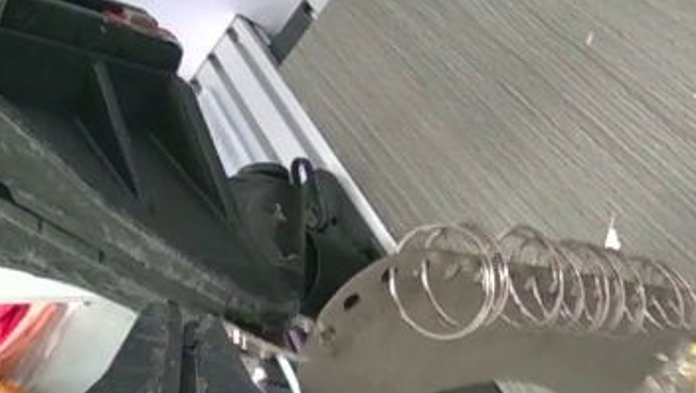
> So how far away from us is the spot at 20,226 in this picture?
166 millimetres.
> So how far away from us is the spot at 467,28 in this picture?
588 millimetres.
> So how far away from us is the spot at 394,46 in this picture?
631 millimetres.
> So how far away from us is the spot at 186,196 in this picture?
188 millimetres.
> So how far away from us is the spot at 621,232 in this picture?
474 millimetres.
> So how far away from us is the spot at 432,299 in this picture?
189 millimetres.
